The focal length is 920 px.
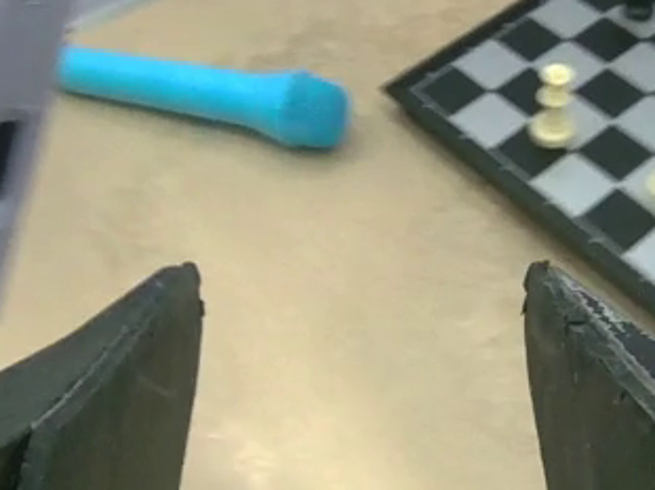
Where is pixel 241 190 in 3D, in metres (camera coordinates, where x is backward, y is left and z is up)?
(-0.583, 0.054, 0.036)

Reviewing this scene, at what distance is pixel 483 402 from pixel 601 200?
5.41 inches

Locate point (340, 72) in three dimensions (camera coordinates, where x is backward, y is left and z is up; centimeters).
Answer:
(-63.6, -1.0, 12.2)

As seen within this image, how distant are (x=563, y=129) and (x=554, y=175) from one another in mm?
29

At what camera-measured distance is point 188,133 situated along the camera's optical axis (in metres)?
0.617

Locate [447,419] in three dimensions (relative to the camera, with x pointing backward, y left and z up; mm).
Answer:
(-477, -62, -89)

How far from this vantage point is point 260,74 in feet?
1.920

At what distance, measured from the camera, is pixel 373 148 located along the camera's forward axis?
0.591m

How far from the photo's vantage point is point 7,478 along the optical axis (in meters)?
0.074

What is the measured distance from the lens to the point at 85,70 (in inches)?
24.80

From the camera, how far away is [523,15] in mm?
618

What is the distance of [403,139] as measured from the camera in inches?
23.27

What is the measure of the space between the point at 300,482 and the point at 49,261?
21.4 cm

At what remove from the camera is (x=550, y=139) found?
1.774 feet

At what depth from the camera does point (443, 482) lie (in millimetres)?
458

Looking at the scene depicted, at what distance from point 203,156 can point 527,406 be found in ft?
0.871

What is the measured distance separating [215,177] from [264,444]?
18.8 centimetres

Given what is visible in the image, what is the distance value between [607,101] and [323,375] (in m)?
0.247
